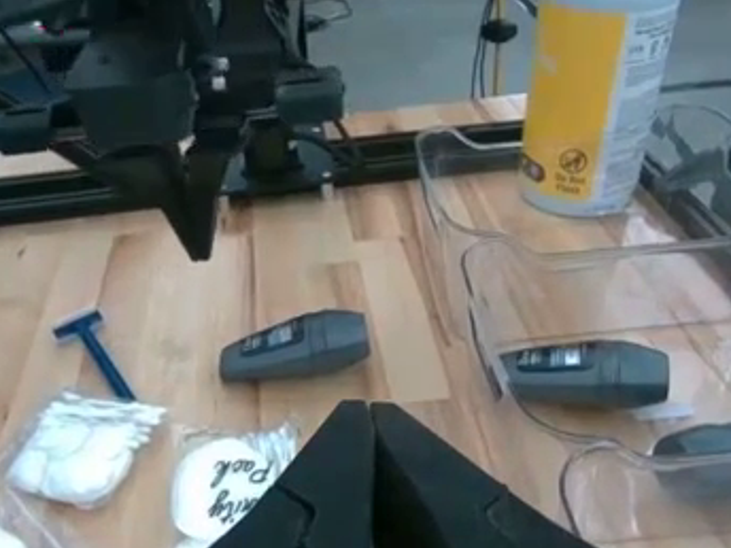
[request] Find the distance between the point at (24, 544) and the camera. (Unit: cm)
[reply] 38 cm.
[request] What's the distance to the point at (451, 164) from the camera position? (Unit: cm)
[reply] 74 cm.
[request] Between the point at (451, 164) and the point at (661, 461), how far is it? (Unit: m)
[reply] 0.44 m.
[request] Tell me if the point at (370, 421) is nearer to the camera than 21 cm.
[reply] Yes.
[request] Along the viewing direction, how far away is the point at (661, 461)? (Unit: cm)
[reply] 36 cm.
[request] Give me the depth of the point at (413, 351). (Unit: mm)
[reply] 523 mm.
